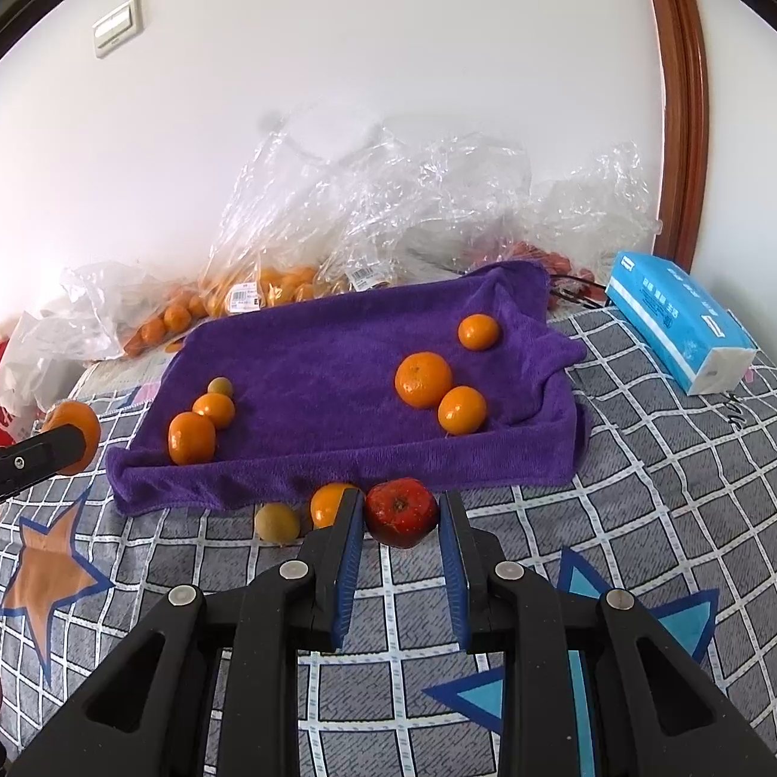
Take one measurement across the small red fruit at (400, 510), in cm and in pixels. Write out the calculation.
Physical span ≈ 2.2 cm
Opposite edges: (393, 480), (410, 547)
Span in the image = √((410 − 393)² + (547 − 480)²) = 69 px
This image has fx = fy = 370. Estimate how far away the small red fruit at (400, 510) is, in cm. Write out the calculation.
Distance = focal length × physical span / span in the image = 370 × 2.2 / 69 = 11.8 cm
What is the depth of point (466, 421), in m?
0.238
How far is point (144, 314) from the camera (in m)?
0.385
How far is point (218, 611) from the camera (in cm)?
6.5
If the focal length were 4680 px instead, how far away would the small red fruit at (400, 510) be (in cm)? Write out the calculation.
Distance = focal length × physical span / span in the image = 4680 × 2.2 / 69 = 149.2 cm
